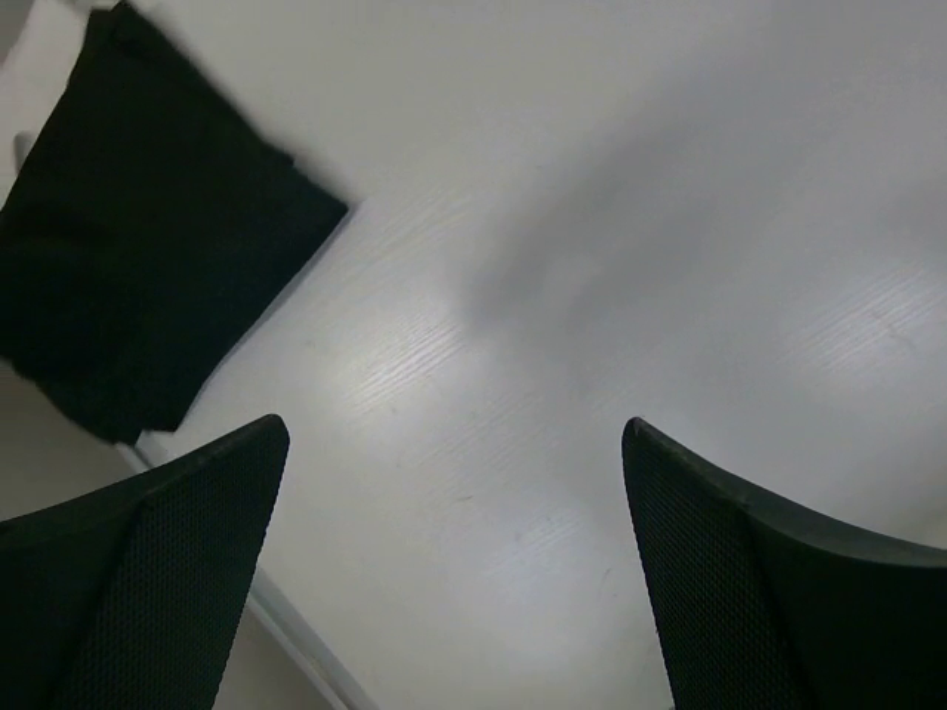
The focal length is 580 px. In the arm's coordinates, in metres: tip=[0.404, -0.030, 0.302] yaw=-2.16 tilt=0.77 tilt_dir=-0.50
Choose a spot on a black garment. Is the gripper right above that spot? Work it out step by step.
Black garment: pixel (156, 225)
Going straight down, the gripper lands at: (501, 336)
Error right in the image ≈ -0.233 m
Error up in the image ≈ 0.077 m
Image right, in the arm's axes = (cos(yaw), sin(yaw)) = (cos(-2.16), sin(-2.16)) = (-0.556, -0.831)
Image up, in the arm's axes = (-sin(yaw), cos(yaw)) = (0.831, -0.556)
Move = error right * image right + error up * image up = -0.233 * (-0.556, -0.831) + 0.077 * (0.831, -0.556) = (0.194, 0.151) m
New position = tip + move = (0.404, -0.030) + (0.194, 0.151) = (0.598, 0.121) m
Distance to move = sqrt(0.194^2 + 0.151^2) = 0.246 m
Lined up (within 0.02 m)? 0.246 >= 0.02, so no
